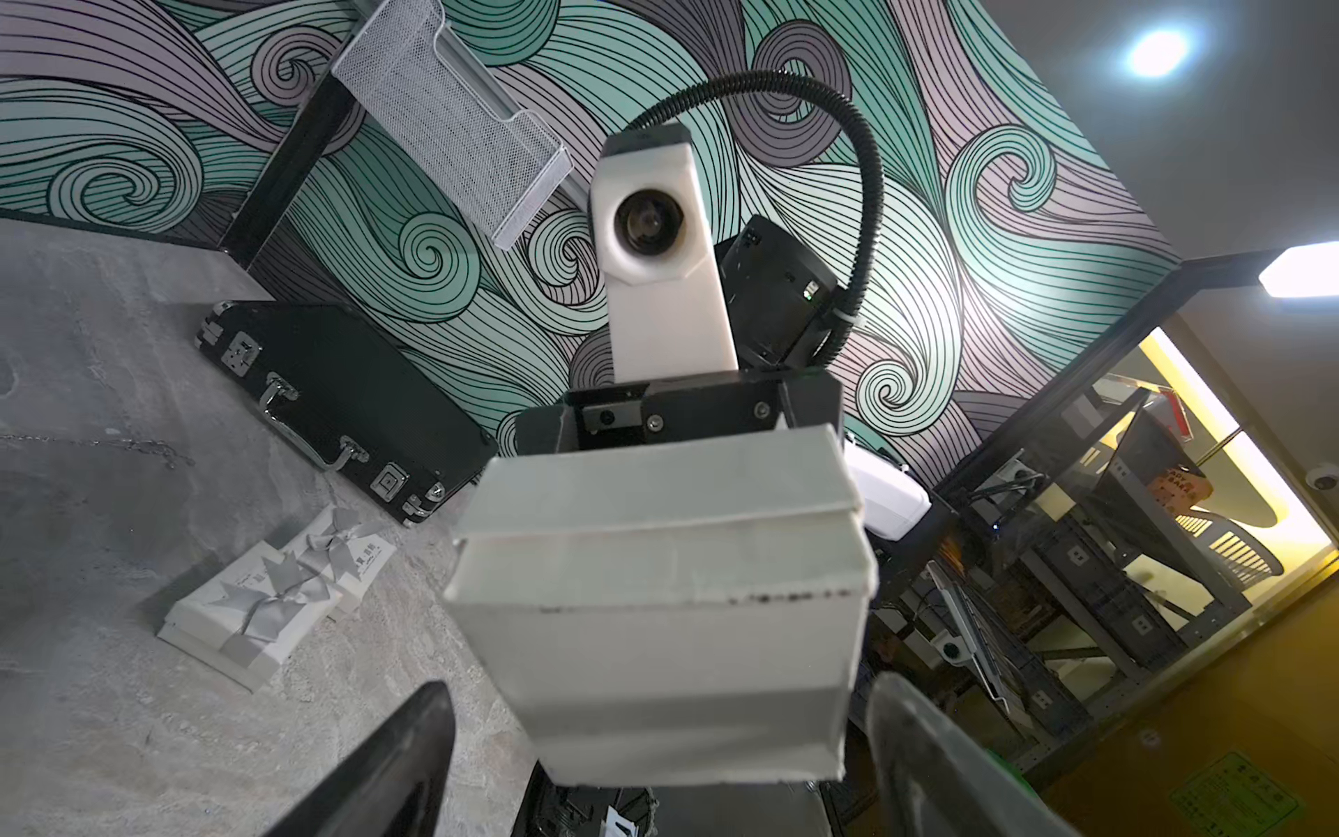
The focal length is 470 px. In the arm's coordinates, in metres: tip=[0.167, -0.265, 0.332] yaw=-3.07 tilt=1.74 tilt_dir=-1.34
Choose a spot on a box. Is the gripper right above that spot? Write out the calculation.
Box: pixel (211, 623)
Spot straight below the gripper: (661, 693)
Error right in the picture ≈ -0.142 m
Error up in the picture ≈ 0.188 m
Picture right, in the arm's axes = (cos(yaw), sin(yaw)) = (cos(-3.07), sin(-3.07)) = (-0.997, -0.072)
Picture up, in the arm's axes = (-sin(yaw), cos(yaw)) = (0.072, -0.997)
Move = error right × picture right + error up × picture up = -0.142 × (-0.997, -0.072) + 0.188 × (0.072, -0.997) = (0.155, -0.177) m
New position = tip + move = (0.167, -0.265) + (0.155, -0.177) = (0.322, -0.442) m
Length of the move = √(0.155² + (-0.177)²) = 0.235 m
Lined up (within 0.02 m)? 0.235 ≥ 0.02, so no
